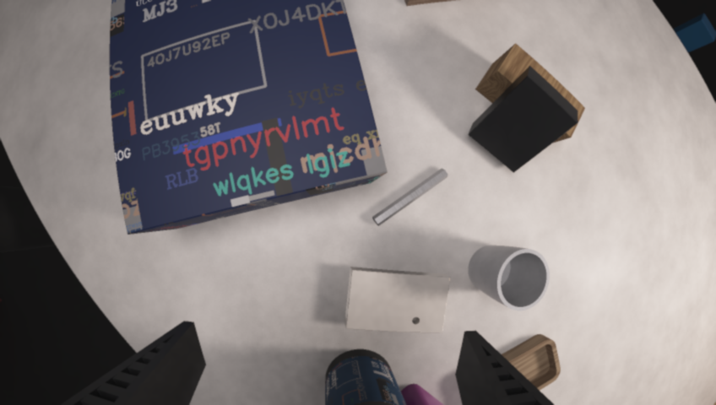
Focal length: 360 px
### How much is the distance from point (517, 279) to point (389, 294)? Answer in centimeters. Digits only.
10.5

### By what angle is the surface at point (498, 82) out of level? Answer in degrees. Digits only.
90

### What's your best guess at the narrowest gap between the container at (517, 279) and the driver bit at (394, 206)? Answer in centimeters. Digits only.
6.4

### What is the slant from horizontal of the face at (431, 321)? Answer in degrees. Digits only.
0

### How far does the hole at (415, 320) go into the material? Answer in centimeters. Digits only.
0.9

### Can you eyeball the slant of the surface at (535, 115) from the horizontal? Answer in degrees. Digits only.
59

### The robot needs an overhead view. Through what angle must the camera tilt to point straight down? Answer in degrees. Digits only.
5

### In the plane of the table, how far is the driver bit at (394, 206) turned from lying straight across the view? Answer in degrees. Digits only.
35

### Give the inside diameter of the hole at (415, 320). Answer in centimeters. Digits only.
0.6

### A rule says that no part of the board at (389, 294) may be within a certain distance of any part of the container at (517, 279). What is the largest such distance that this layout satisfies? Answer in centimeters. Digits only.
2.0

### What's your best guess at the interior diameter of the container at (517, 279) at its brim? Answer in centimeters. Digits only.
3.9

